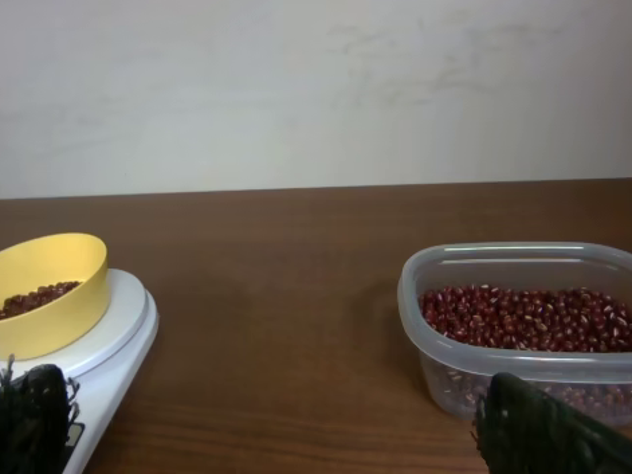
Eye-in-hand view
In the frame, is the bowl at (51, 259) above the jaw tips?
yes
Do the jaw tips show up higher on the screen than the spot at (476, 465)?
yes
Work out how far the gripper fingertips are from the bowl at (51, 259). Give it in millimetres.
352 millimetres
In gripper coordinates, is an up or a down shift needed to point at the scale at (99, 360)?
down
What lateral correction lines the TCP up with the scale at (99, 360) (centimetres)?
left: 13.2 centimetres
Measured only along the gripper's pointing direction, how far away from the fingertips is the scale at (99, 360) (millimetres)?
176 millimetres
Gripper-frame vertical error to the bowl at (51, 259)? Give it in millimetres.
down: 111 millimetres
